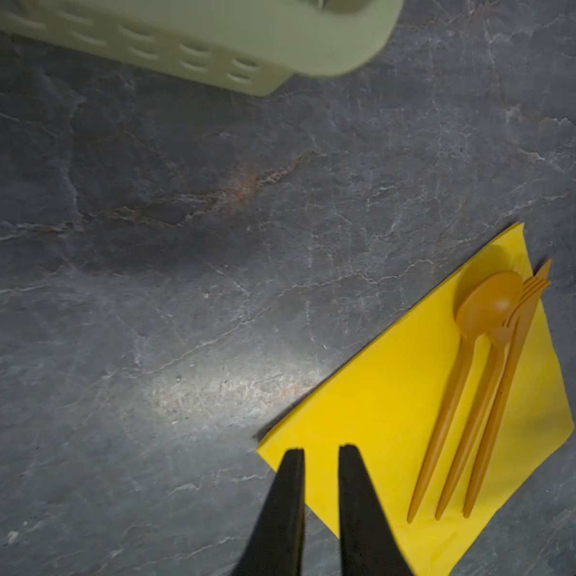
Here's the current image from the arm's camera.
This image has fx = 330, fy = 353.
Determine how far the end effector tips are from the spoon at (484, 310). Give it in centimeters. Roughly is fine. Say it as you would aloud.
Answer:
fifteen centimetres
